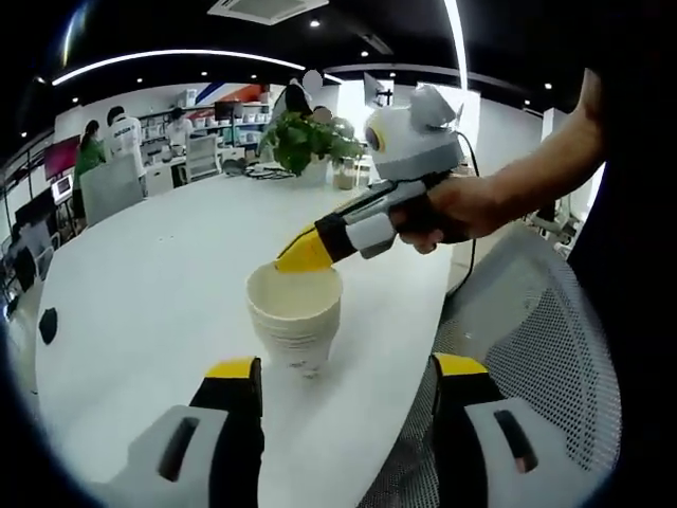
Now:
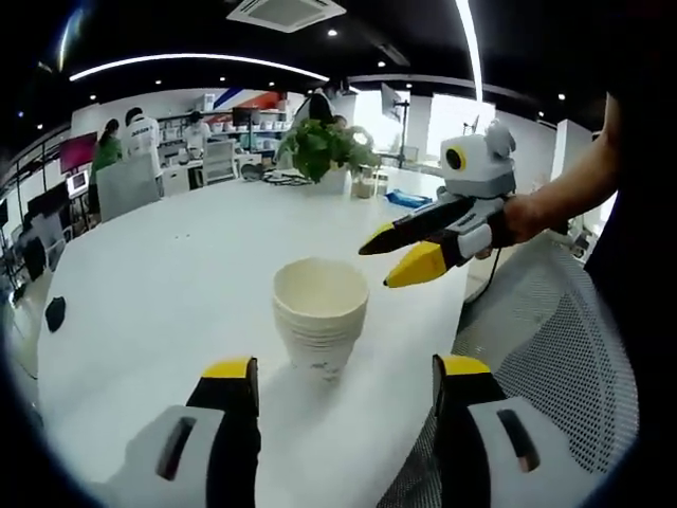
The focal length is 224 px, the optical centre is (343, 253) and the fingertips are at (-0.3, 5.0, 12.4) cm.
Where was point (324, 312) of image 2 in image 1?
[299, 314]
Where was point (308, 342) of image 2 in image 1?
[286, 344]
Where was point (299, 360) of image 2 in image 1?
[280, 361]
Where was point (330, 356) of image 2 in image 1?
[308, 355]
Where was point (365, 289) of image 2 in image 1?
[338, 288]
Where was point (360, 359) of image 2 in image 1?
[341, 354]
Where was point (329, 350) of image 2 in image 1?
[306, 350]
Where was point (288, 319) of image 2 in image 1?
[265, 324]
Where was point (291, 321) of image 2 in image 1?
[267, 324]
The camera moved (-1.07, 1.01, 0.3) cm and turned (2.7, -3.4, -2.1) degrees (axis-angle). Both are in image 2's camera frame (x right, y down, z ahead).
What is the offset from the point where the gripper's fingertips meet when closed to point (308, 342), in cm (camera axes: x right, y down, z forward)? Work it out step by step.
Match in image 1: (286, 344)
Lens distortion: too large to triangulate
Depth by eye ≈ 15.2 cm
Right of the camera ≈ -2.6 cm
Down from the camera ≈ 6.4 cm
Offset = (right, down, depth) - fingertips = (-2.6, 6.4, 15.2) - (-0.3, 5.0, 12.4) = (-2.3, 1.4, 2.8) cm
Between the fingers? no
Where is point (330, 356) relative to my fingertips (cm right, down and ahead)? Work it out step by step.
Match in image 1: (308, 355)
Lens distortion: too large to triangulate
Depth by eye ≈ 16.7 cm
Right of the camera ≈ -1.1 cm
Down from the camera ≈ 8.3 cm
Offset = (right, down, depth) - fingertips = (-1.1, 8.3, 16.7) - (-0.3, 5.0, 12.4) = (-0.8, 3.3, 4.3) cm
Between the fingers? no
